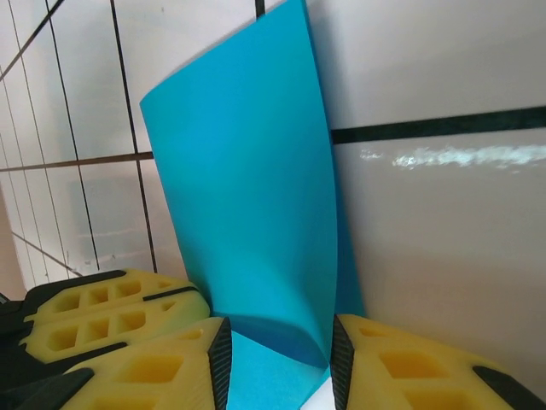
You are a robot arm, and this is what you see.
* **remaining TCP advance to the cyan-blue paper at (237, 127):** 4.8cm.
* **side shift to align with the cyan-blue paper:** Left by 1.4cm.
* **the cyan-blue paper vertical misalignment, end effector frame:** Up by 4.5cm.
